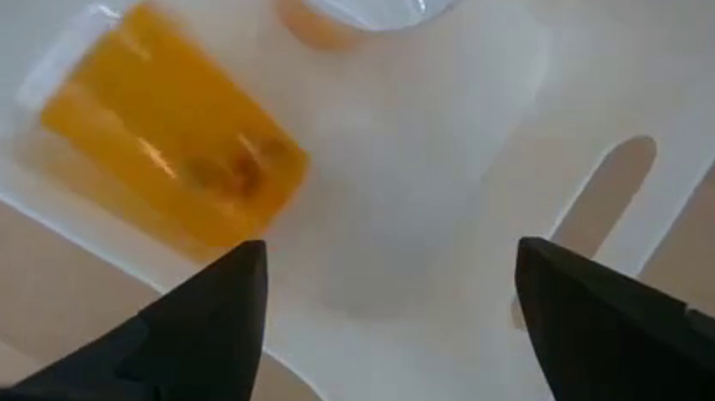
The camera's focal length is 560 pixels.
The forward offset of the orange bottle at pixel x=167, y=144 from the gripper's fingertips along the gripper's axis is 2.7 in.
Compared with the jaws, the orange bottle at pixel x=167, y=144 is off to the left.
